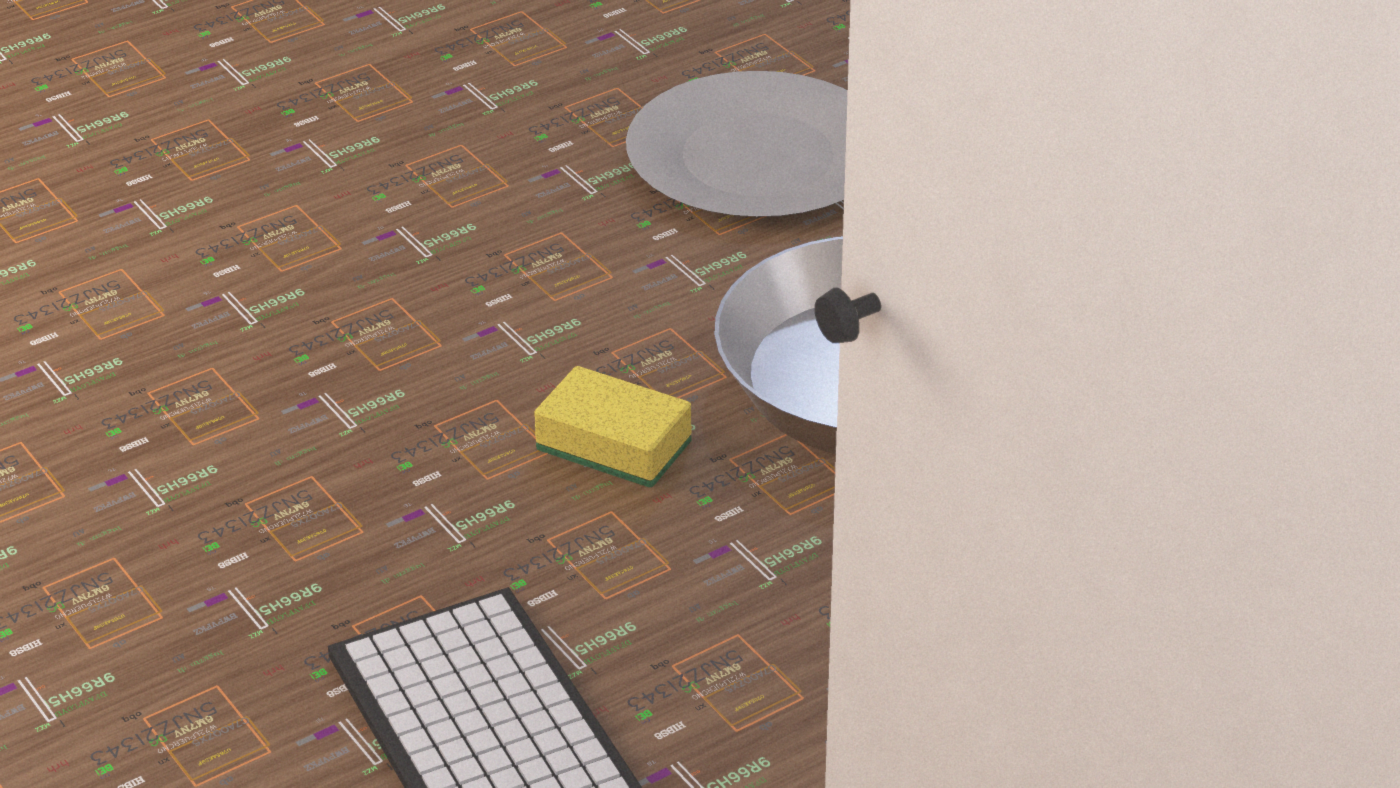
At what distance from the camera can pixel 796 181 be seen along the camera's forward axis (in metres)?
2.376

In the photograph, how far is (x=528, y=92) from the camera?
249.1cm

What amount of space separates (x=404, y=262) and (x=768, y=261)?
29.3cm

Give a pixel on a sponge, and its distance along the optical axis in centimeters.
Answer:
(613, 426), 207.6 centimeters

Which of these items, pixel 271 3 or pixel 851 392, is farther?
pixel 271 3

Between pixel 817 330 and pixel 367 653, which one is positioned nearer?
pixel 367 653

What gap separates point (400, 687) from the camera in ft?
6.232

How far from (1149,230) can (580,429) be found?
0.910 m

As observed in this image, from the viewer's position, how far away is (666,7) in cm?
260.1

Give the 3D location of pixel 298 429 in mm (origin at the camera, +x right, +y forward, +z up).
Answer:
(-292, 2132, -26)

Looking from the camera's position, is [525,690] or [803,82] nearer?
[525,690]

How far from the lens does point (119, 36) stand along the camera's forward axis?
8.416ft

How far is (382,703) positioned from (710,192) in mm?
631

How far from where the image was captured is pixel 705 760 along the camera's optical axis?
1.866 m

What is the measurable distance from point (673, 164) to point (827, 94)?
0.527ft

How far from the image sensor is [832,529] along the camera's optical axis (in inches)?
80.42

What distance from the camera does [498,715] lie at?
1875mm

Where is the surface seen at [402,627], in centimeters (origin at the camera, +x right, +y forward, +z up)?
(-19.7, 194.0, -15.4)
